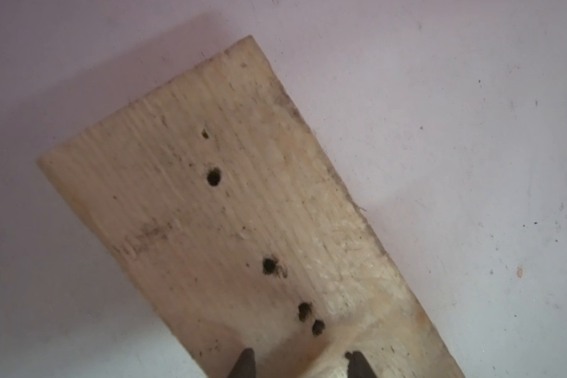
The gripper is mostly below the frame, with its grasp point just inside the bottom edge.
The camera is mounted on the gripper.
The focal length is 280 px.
> Which horizontal and vertical shift centers the end effector on the wooden block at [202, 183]? Round it.
left 0.03 meters / up 0.05 meters
> would 0.06 meters of forward travel leave the gripper short of the wooden block
no
